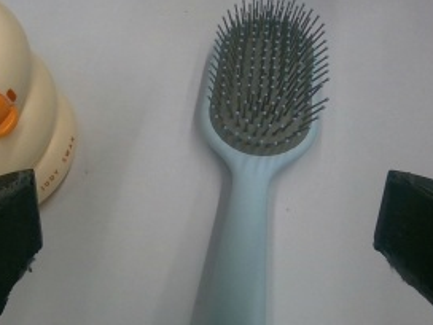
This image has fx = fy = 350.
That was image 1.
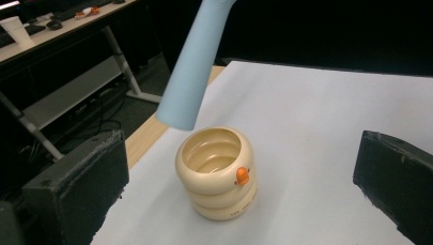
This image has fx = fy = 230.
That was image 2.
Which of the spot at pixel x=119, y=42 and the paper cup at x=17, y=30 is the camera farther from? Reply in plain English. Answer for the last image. The spot at pixel x=119, y=42 sits farther back.
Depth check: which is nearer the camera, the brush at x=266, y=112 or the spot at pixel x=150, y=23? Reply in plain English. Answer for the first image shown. Going with the brush at x=266, y=112.
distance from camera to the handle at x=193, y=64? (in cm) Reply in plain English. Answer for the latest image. 16.8 centimetres or so.
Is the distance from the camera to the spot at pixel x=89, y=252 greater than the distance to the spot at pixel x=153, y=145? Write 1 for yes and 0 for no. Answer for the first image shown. 0
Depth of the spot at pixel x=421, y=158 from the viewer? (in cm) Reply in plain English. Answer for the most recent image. Somewhere near 6.3 centimetres.
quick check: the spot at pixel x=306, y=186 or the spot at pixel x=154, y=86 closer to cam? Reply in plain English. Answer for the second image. Looks like the spot at pixel x=306, y=186.
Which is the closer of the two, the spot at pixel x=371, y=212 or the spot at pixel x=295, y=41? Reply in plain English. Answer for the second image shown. I'd say the spot at pixel x=371, y=212.
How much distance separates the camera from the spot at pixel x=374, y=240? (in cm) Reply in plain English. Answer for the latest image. That's 27.1 centimetres.
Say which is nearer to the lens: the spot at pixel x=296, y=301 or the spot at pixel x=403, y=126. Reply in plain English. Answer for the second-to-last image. Closer: the spot at pixel x=296, y=301
